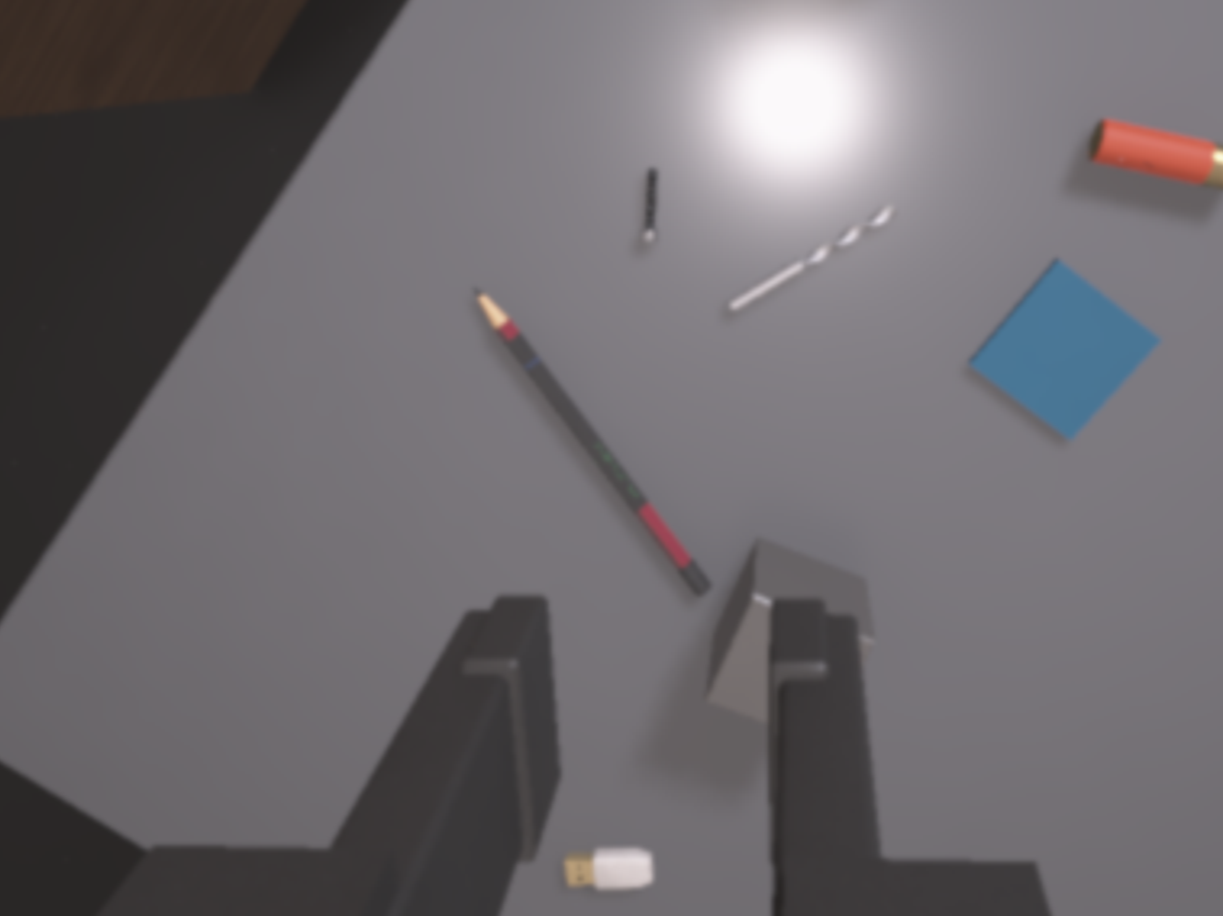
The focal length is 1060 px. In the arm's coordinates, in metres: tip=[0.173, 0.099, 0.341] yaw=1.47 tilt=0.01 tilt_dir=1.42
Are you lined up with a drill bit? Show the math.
Drill bit: pixel (801, 266)
Spot straight below the gripper: (745, 259)
Error right in the picture ≈ 0.019 m
Error up in the picture ≈ -0.002 m
Picture right, in the arm's axes = (cos(yaw), sin(yaw)) = (cos(1.47), sin(1.47)) = (0.101, 0.995)
Picture up, in the arm's axes = (-sin(yaw), cos(yaw)) = (-0.995, 0.101)
Move = error right * picture right + error up * picture up = 0.019 * (0.101, 0.995) + (-0.002) * (-0.995, 0.101) = (0.004, 0.019) m
Target = tip + move = (0.173, 0.099) + (0.004, 0.019) = (0.177, 0.118) m
Length of the move = sqrt(0.004^2 + 0.019^2) = 0.019 m
Lined up (within 0.02 m)? 0.019 < 0.02, so yes
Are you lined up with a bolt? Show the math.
Bolt: pixel (650, 208)
Spot straight below the gripper: (745, 259)
Error right in the picture ≈ -0.032 m
Error up in the picture ≈ 0.019 m
Picture right, in the arm's axes = (cos(yaw), sin(yaw)) = (cos(1.47), sin(1.47)) = (0.101, 0.995)
Picture up, in the arm's axes = (-sin(yaw), cos(yaw)) = (-0.995, 0.101)
Move = error right * picture right + error up * picture up = -0.032 * (0.101, 0.995) + 0.019 * (-0.995, 0.101) = (-0.022, -0.030) m
Target = tip + move = (0.173, 0.099) + (-0.022, -0.030) = (0.151, 0.069) m
Length of the move = sqrt((-0.022)^2 + (-0.030)^2) = 0.037 m
Lined up (within 0.02 m)? 0.037 >= 0.02, so no
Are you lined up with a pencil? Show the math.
Pencil: pixel (595, 446)
Spot straight below the gripper: (745, 259)
Error right in the picture ≈ -0.055 m
Error up in the picture ≈ -0.068 m
Picture right, in the arm's axes = (cos(yaw), sin(yaw)) = (cos(1.47), sin(1.47)) = (0.101, 0.995)
Picture up, in the arm's axes = (-sin(yaw), cos(yaw)) = (-0.995, 0.101)
Move = error right * picture right + error up * picture up = -0.055 * (0.101, 0.995) + (-0.068) * (-0.995, 0.101) = (0.062, -0.062) m
Target = tip + move = (0.173, 0.099) + (0.062, -0.062) = (0.235, 0.037) m
Length of the move = sqrt(0.062^2 + (-0.062)^2) = 0.088 m
Lined up (within 0.02 m)? 0.088 >= 0.02, so no
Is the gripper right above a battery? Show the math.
Battery: pixel (1169, 156)
Spot straight below the gripper: (745, 259)
Error right in the picture ≈ 0.139 m
Error up in the picture ≈ 0.035 m
Picture right, in the arm's axes = (cos(yaw), sin(yaw)) = (cos(1.47), sin(1.47)) = (0.101, 0.995)
Picture up, in the arm's axes = (-sin(yaw), cos(yaw)) = (-0.995, 0.101)
Move = error right * picture right + error up * picture up = 0.139 * (0.101, 0.995) + 0.035 * (-0.995, 0.101) = (-0.021, 0.142) m
Target = tip + move = (0.173, 0.099) + (-0.021, 0.142) = (0.152, 0.241) m
Length of the move = sqrt((-0.021)^2 + 0.142^2) = 0.144 m
Lined up (within 0.02 m)? 0.144 >= 0.02, so no
